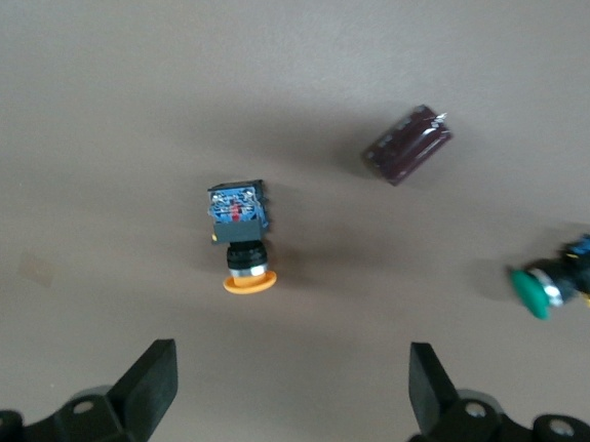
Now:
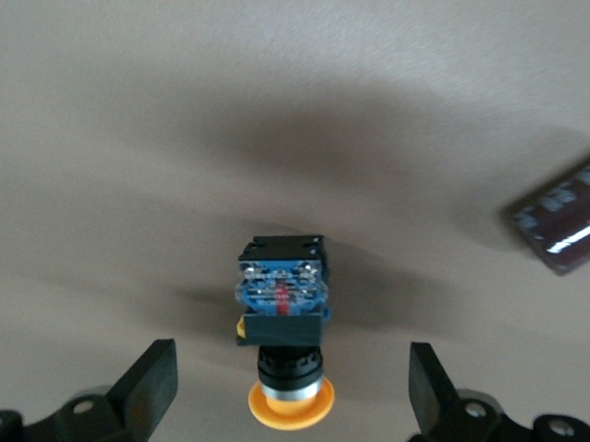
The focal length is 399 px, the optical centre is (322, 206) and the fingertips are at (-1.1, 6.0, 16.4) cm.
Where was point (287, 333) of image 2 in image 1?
[239, 233]
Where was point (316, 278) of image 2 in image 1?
[252, 198]
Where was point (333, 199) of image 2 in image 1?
[265, 156]
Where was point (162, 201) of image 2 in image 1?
[164, 166]
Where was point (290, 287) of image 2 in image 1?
[238, 204]
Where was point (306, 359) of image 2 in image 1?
[254, 250]
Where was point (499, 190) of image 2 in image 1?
[360, 141]
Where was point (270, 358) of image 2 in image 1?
[232, 251]
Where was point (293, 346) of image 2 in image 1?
[245, 241]
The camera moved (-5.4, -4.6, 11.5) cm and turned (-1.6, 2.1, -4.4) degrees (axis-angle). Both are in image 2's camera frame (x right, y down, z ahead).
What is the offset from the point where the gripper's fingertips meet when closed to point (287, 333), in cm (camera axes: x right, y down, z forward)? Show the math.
Same point in image 1: (239, 233)
Lens distortion: small
Without the rotation = (239, 233) rotated by (1.6, -2.1, 4.4) degrees = (222, 215)
Parallax in y = 215 - 333 = -118 px
Pixels from centre = 215 - 206 = 9 px
Depth = (focal length * move down - pixels from centre * move ahead) / parallax = (399 * (-4.6) - 9 * 11.5) / (-118) = (-1835.4 - 103.5) / (-118) = -1938.9 / (-118) = 16.4 cm
Right of the camera = (x - centre x) * depth / focal length = (287 - 322) * 16.4 / 399 = -1.4 cm
Down from the camera = (y - centre y) * depth / focal length = (333 - 206) * 16.4 / 399 = 5.2 cm
Offset = (right, down, depth) - fingertips = (-1.4, 5.2, 16.4) - (-1.1, 6.0, 16.4) = (-0.3, -0.8, 0.0) cm
Between the fingers? yes
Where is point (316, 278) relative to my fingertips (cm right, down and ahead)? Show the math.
Same point in image 1: (252, 198)
Lens distortion: small
Without the rotation = (252, 198) rotated by (1.6, -2.1, 4.4) degrees = (238, 181)
Parallax in y = 181 - 278 = -97 px
Pixels from centre = 181 - 206 = -25 px
Depth = (focal length * move down - pixels from centre * move ahead) / parallax = (399 * (-4.6) - (-25) * 11.5) / (-97) = (-1835.4 - (-287.5)) / (-97) = -1547.9 / (-97) = 16.0 cm
Right of the camera = (x - centre x) * depth / focal length = (316 - 322) * 16.0 / 399 = -0.2 cm
Down from the camera = (y - centre y) * depth / focal length = (278 - 206) * 16.0 / 399 = 2.9 cm
Offset = (right, down, depth) - fingertips = (-0.2, 2.9, 16.0) - (-1.1, 6.0, 16.4) = (0.9, -3.1, -0.4) cm
Between the fingers? no
